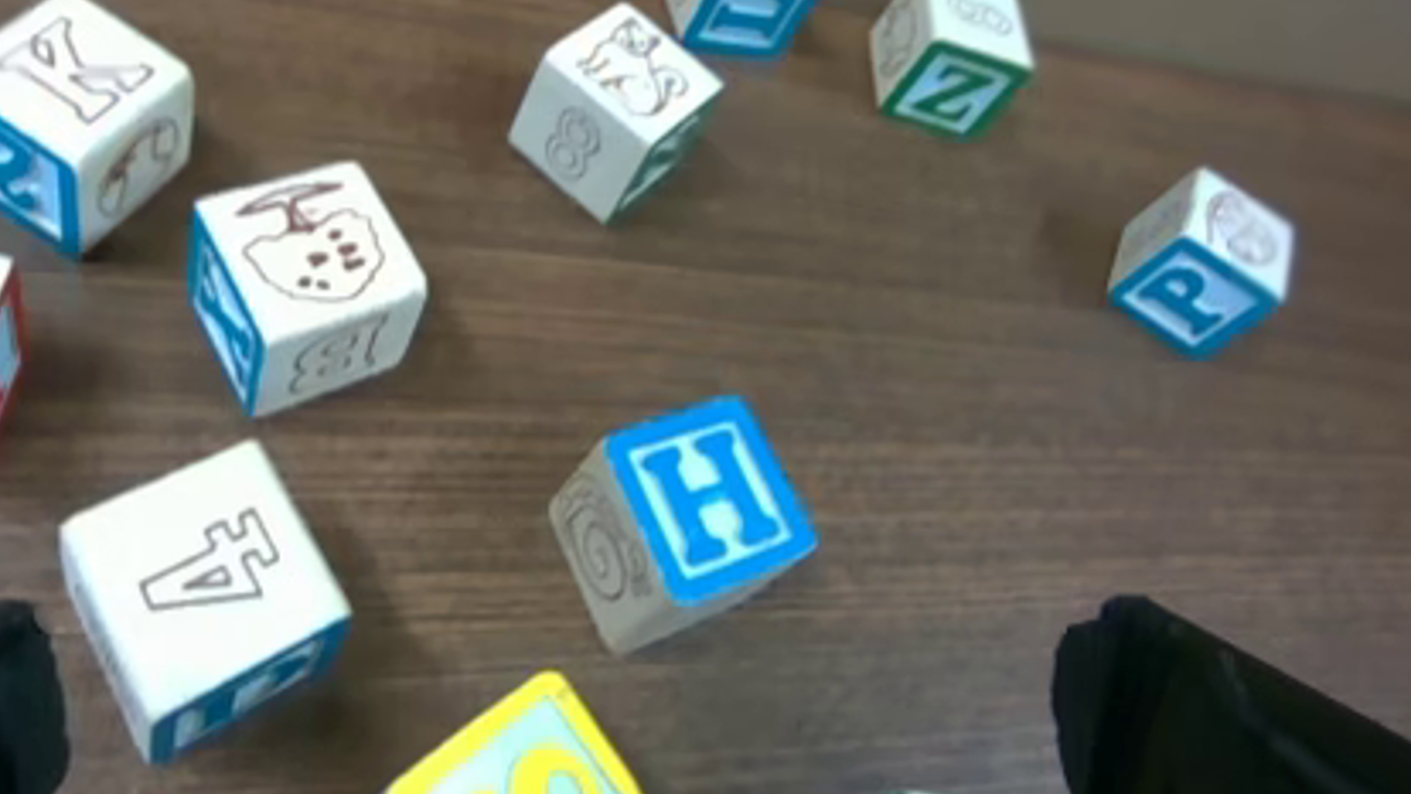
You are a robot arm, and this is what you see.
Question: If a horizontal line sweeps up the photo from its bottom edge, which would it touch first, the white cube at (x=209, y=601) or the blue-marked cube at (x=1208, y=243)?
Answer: the white cube

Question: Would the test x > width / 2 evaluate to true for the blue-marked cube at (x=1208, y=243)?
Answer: yes

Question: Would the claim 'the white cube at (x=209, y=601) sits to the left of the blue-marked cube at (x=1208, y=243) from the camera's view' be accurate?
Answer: yes

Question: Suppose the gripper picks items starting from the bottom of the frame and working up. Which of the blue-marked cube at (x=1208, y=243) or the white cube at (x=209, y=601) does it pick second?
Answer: the blue-marked cube

